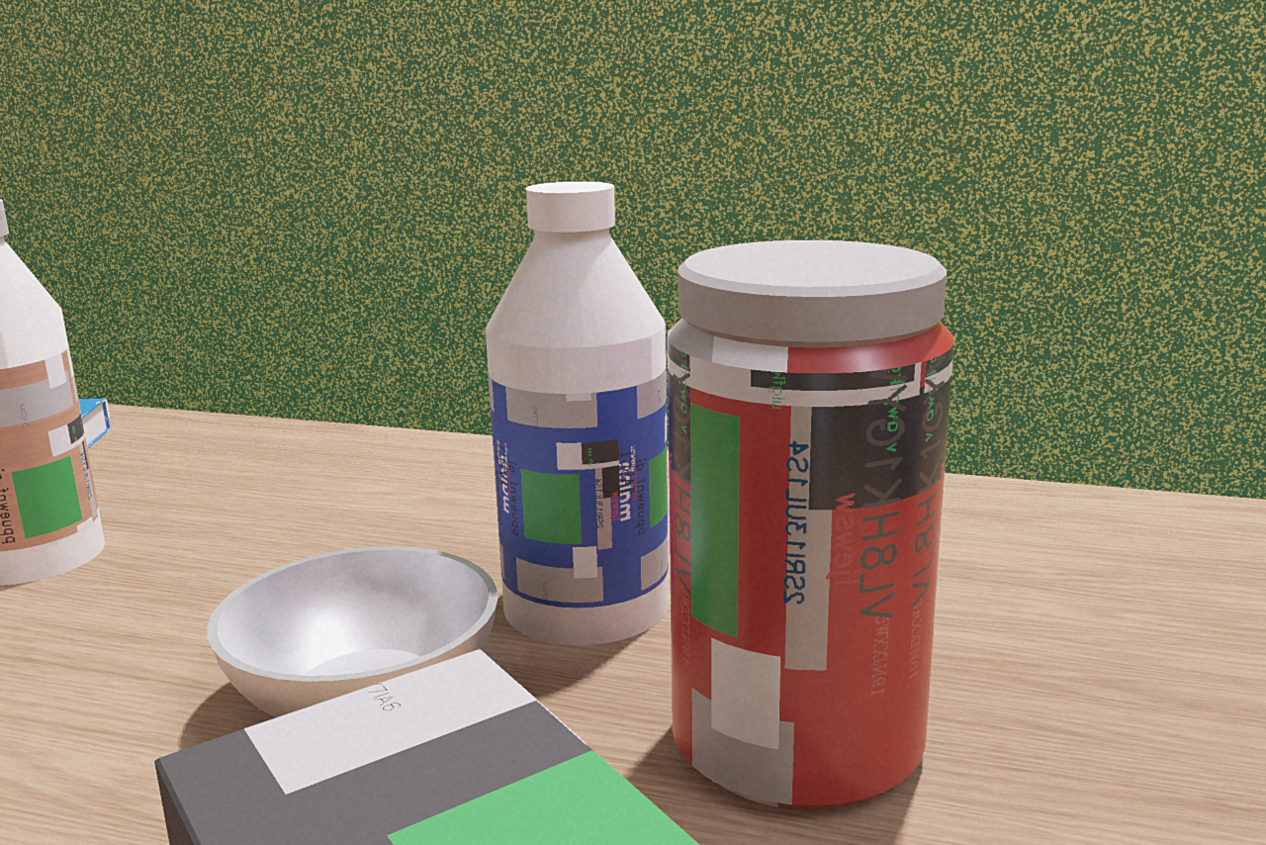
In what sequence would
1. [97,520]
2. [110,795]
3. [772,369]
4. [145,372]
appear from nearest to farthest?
[772,369]
[110,795]
[97,520]
[145,372]

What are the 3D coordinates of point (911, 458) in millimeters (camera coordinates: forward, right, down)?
(286, 70, 9)

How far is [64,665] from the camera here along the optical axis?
402 mm

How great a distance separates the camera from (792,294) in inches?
10.62

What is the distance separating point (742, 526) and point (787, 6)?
0.54 metres

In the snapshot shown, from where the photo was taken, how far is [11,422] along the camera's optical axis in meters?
0.45

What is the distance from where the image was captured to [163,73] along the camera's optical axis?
2.886 feet

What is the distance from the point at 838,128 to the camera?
74.5cm

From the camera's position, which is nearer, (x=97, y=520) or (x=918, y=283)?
(x=918, y=283)

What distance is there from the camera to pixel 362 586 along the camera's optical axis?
40.8 centimetres

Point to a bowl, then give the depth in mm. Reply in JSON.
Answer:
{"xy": [348, 622], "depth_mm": 404}

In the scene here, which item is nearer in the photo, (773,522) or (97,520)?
(773,522)

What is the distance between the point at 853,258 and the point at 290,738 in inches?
7.24

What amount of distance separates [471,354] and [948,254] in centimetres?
36.3

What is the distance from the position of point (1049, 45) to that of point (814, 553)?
529mm

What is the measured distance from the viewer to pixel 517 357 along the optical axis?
38.0 cm

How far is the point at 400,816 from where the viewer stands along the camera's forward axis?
194mm

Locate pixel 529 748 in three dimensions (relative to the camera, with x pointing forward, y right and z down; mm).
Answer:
(212, -19, 61)
